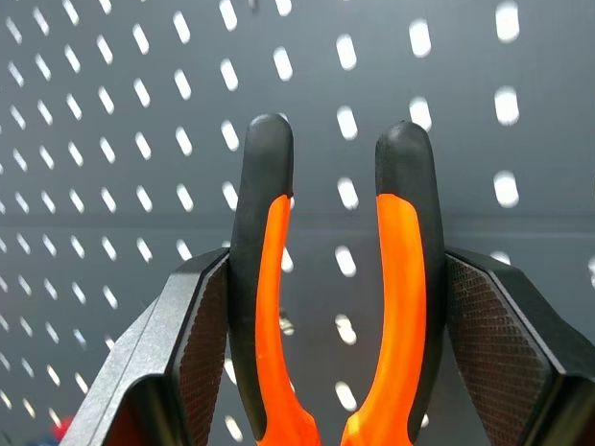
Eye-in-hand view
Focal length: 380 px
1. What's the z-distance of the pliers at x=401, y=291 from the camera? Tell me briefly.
Somewhere near 8.1 cm.
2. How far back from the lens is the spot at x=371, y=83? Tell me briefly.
Depth: 13.1 cm.
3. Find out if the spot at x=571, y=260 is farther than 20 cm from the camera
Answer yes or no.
No
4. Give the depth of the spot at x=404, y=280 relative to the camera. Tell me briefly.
Maybe 8.1 cm.
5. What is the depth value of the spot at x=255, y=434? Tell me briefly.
Close to 8.2 cm.
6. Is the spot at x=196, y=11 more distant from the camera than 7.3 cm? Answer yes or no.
Yes
